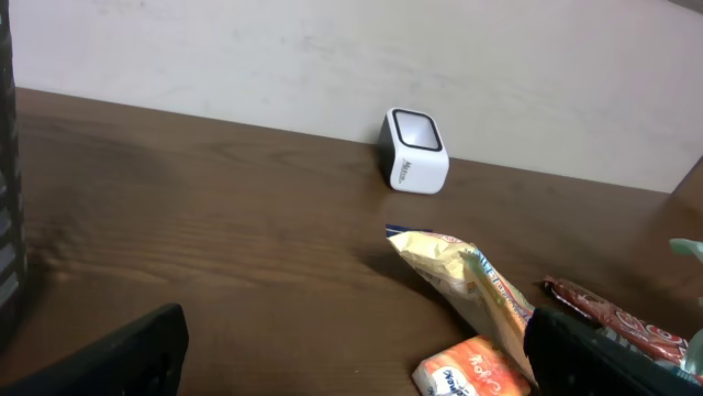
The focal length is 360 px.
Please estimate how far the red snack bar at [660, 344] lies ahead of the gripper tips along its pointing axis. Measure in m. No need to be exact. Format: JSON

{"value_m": 0.19}

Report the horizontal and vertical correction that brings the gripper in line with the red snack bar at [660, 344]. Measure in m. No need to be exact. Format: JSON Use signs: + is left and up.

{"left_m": -0.31, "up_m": -0.22}

